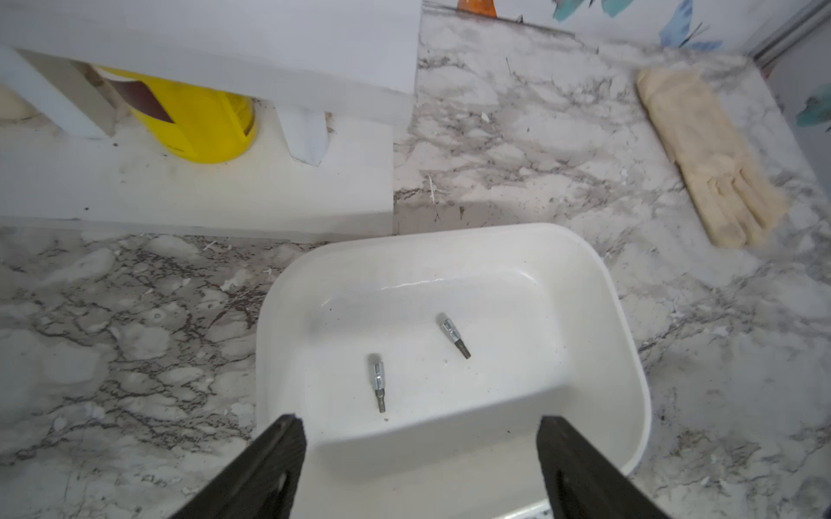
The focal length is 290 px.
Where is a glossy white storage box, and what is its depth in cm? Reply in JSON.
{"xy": [436, 458], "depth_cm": 21.8}
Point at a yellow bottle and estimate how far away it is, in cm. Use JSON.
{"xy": [203, 121], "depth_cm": 19.2}
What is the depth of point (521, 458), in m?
0.216
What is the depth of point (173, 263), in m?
0.223
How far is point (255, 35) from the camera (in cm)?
10.1
